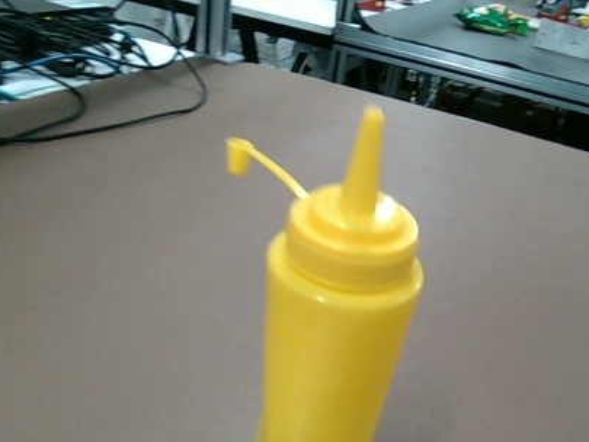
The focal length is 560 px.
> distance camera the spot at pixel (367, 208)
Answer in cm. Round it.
15 cm
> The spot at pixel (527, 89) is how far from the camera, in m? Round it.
1.36 m
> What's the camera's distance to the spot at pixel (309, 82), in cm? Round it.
90 cm
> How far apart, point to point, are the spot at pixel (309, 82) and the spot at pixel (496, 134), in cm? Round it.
30 cm
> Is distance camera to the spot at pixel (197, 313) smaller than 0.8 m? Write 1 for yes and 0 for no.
1
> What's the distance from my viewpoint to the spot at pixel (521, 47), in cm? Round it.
168 cm
